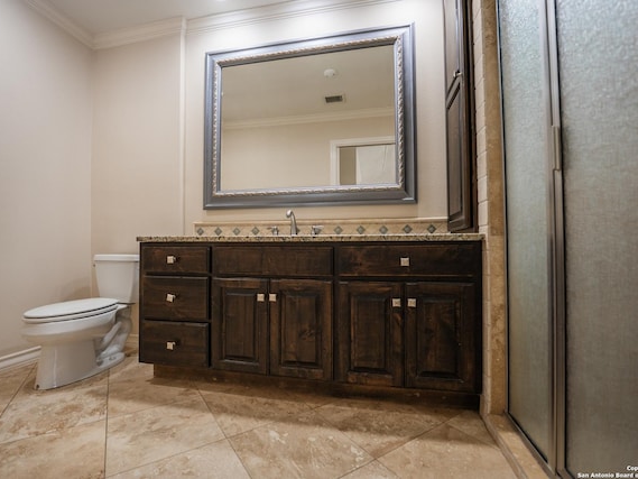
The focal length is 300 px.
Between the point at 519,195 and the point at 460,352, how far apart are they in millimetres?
678

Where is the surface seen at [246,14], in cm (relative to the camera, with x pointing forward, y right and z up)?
(213, -51, 158)

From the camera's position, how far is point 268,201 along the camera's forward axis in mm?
2078

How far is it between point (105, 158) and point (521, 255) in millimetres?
2786

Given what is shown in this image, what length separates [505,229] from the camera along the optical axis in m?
1.21

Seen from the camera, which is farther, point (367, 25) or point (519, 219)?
point (367, 25)

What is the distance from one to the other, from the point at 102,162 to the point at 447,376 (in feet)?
9.04

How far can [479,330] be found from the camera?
1.29 metres

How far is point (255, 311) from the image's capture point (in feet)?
4.91

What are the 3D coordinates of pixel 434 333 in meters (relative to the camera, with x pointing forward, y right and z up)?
(1.32, 0.50, -0.41)

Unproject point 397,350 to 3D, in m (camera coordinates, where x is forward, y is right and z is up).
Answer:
(1.34, 0.34, -0.49)

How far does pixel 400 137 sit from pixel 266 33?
1211mm

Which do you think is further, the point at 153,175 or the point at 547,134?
the point at 153,175

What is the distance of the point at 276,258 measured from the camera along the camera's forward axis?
4.88 feet

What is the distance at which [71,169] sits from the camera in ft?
7.35

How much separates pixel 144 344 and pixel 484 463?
1621mm

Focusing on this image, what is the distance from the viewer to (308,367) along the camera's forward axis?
143 centimetres

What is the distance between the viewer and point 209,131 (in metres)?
2.16

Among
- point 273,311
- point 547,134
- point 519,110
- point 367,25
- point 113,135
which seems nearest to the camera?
point 547,134

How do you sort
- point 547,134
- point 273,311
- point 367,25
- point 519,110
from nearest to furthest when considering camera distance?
1. point 547,134
2. point 519,110
3. point 273,311
4. point 367,25

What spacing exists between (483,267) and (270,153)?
1.48 m

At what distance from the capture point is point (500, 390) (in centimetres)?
123

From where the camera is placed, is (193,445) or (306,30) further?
(306,30)
